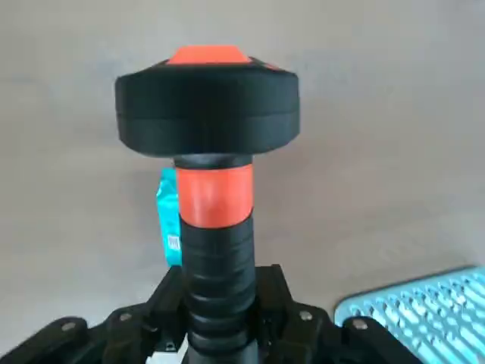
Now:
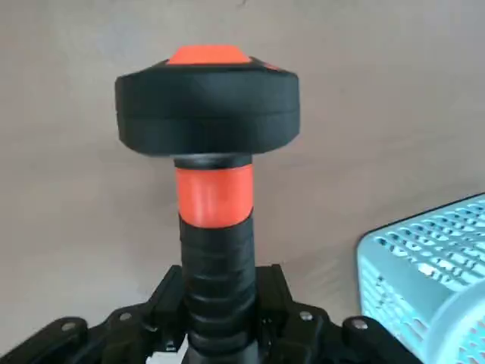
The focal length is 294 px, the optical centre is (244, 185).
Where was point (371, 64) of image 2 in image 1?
[355, 147]
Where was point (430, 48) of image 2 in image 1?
[417, 133]
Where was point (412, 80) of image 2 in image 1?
[397, 162]
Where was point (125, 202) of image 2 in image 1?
[115, 263]
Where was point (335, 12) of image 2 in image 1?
[320, 102]
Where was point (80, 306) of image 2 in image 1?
hidden
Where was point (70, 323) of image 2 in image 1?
on the gripper
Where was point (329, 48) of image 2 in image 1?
[313, 134]
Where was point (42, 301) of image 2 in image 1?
hidden
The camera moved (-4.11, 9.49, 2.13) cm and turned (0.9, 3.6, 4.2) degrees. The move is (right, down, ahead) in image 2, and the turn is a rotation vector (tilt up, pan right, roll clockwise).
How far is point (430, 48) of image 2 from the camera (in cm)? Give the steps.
In image 1: (417, 133)
Lens distortion: small
Without the rotation = (417, 133) rotated by (-0.9, -3.6, -4.2) degrees = (389, 128)
Parallax in y = 128 - 48 = 80 px
Pixels from centre = 128 - 185 = -57 px
Depth = (focal length * move down - pixels from centre * move ahead) / parallax = (294 * 9.49 - (-57) * 2.13) / 80 = (2790.06 - (-121.41)) / 80 = 2911.47 / 80 = 36.4 cm
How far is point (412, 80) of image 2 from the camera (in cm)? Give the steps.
In image 1: (397, 162)
Lens distortion: small
Without the rotation = (397, 162) rotated by (-0.9, -3.6, -4.2) degrees = (372, 157)
Parallax in y = 157 - 80 = 77 px
Pixels from centre = 157 - 185 = -28 px
Depth = (focal length * move down - pixels from centre * move ahead) / parallax = (294 * 9.49 - (-28) * 2.13) / 77 = (2790.06 - (-59.64)) / 77 = 2849.7 / 77 = 37.0 cm
